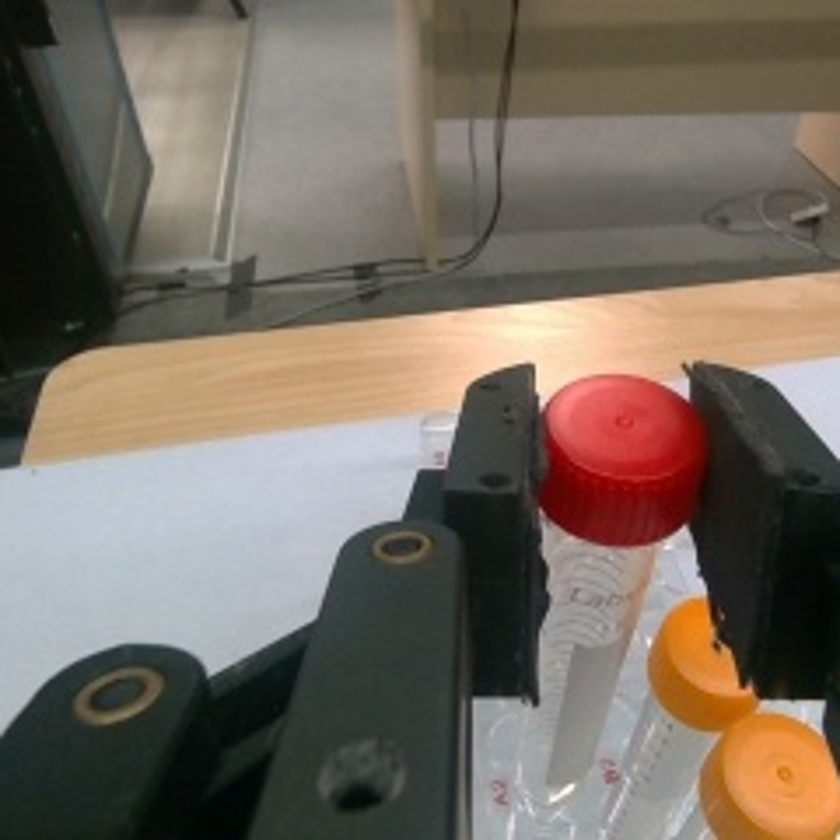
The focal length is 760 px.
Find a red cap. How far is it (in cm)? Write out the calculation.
Location: (624, 432)
Opposite edges: (552, 457), (702, 464)
Apparent size = sqrt((702 - 552)^2 + (464 - 457)^2) = 150 px
Physical size ≈ 1.9 cm
Depth = focal length * physical size / apparent size = 760 * 1.9 / 150 = 9.6 cm
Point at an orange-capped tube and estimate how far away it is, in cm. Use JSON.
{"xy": [698, 701], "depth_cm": 12.6}
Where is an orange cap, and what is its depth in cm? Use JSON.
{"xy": [768, 778], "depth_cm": 11.5}
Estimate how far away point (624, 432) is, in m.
0.10
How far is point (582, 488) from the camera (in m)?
0.10
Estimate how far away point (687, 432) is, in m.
0.10
